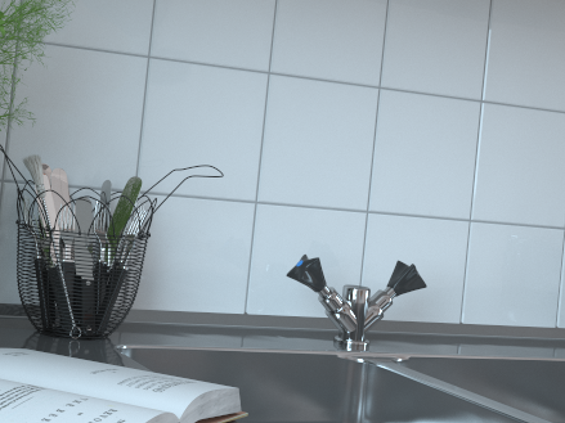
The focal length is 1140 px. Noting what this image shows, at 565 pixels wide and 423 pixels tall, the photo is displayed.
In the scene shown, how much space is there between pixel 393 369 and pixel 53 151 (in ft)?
1.71

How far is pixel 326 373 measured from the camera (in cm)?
152

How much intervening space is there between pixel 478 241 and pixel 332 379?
16.8 inches

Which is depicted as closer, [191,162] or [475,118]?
[191,162]

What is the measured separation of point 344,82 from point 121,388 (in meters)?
0.84

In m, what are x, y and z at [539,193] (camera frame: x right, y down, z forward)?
(0.41, -0.03, 1.88)

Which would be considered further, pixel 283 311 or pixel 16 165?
pixel 283 311

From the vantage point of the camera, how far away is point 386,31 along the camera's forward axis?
5.65ft

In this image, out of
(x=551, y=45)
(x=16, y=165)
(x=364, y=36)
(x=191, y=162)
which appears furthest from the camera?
(x=551, y=45)

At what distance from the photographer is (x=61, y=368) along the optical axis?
39.6 inches

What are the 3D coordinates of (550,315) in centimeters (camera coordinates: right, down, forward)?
(43, 16, 191)

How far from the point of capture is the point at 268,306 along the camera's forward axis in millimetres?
1665

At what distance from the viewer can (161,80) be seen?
1.56 meters

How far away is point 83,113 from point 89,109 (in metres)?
0.01

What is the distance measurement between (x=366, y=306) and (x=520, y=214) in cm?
40

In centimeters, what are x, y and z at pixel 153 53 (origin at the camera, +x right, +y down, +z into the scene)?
(-18, -22, 155)

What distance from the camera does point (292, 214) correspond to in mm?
1672

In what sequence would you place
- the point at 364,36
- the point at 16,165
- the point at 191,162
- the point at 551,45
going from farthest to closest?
the point at 551,45
the point at 364,36
the point at 191,162
the point at 16,165

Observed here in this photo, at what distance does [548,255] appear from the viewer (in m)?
1.90

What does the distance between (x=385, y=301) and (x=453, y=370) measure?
0.13m

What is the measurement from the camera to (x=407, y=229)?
177cm

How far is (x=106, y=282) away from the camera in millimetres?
1431

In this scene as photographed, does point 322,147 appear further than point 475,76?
No
